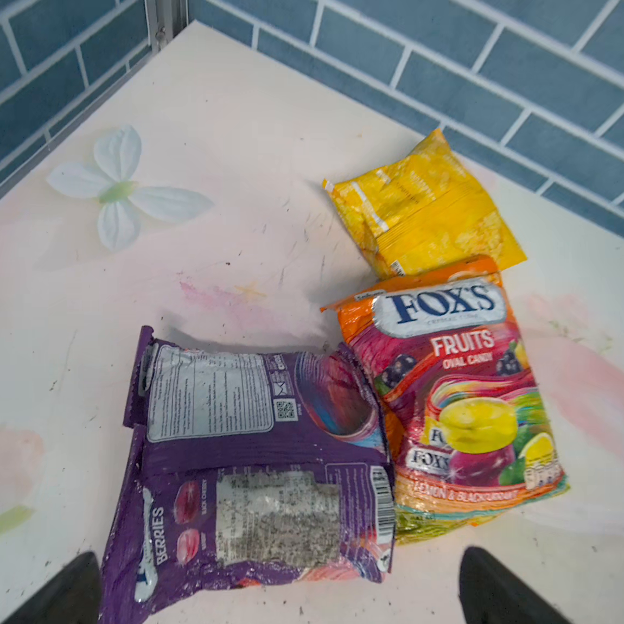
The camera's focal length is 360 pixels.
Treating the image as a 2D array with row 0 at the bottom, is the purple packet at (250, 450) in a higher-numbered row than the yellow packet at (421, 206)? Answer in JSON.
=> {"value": "no"}
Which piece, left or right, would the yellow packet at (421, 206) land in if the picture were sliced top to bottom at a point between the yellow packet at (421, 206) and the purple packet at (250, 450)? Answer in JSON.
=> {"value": "right"}
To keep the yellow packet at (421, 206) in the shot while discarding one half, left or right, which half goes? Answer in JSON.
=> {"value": "left"}
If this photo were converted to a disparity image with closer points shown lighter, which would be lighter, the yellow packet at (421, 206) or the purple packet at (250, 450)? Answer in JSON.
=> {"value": "the purple packet"}
